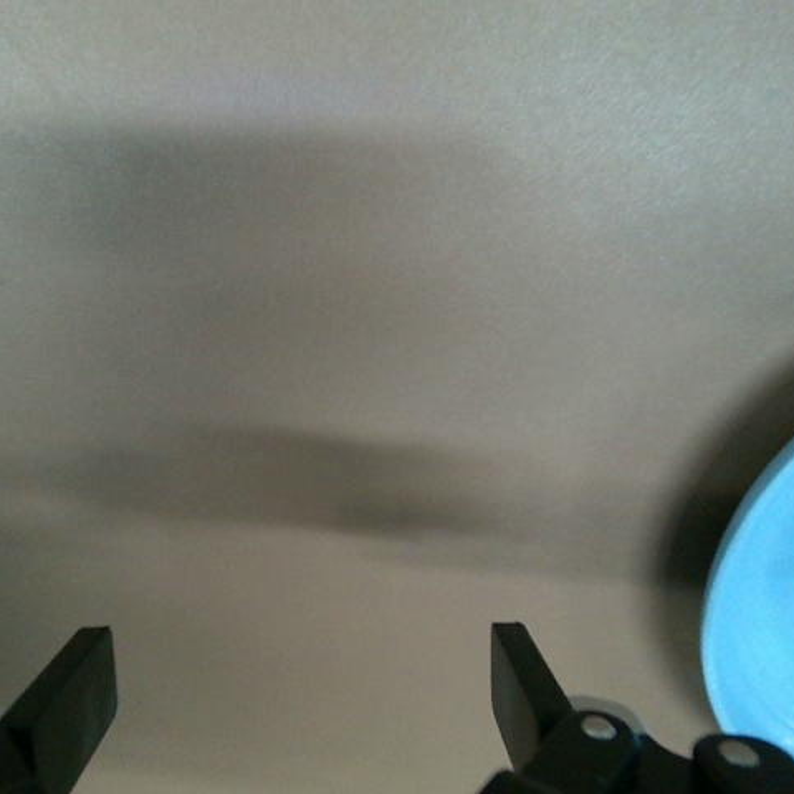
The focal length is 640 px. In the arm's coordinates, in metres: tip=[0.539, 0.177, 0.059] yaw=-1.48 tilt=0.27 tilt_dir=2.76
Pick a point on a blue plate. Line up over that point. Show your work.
Blue plate: at (784, 621)
Spot straight below the gripper: (334, 511)
Gap right in the image ~ 0.153 m
Gap up in the image ~ -0.033 m
Image right, in the arm's axes = (cos(yaw), sin(yaw)) = (cos(-1.48), sin(-1.48)) = (0.091, -0.996)
Image up, in the arm's axes = (-sin(yaw), cos(yaw)) = (0.996, 0.091)
Move = gap right * image right + gap up * image up = 0.153 * (0.091, -0.996) + (-0.033) * (0.996, 0.091) = (-0.019, -0.155) m
Goal = tip + move = (0.539, 0.177) + (-0.019, -0.155) = (0.520, 0.022) m
Length of the move = sqrt((-0.019)**2 + (-0.155)**2) = 0.156 m
Already lined up (within 0.02 m)? 0.156 >= 0.02, so no
